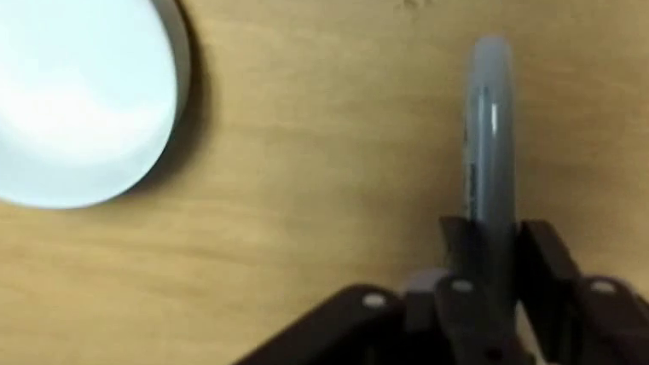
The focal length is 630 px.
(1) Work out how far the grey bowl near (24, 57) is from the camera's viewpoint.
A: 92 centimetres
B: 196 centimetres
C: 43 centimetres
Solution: C
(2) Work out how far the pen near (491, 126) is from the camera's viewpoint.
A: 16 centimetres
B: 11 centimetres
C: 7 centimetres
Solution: A
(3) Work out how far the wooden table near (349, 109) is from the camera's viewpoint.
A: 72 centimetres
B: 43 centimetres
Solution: B
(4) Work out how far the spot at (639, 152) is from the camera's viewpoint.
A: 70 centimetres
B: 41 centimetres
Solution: B
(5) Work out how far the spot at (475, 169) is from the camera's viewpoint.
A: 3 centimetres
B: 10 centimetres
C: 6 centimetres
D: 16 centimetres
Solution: D
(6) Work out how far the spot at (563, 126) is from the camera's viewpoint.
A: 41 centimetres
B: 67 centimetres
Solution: A
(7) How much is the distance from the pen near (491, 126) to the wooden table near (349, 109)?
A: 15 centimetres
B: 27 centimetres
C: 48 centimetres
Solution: B
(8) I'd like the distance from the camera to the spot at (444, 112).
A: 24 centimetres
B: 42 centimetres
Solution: B
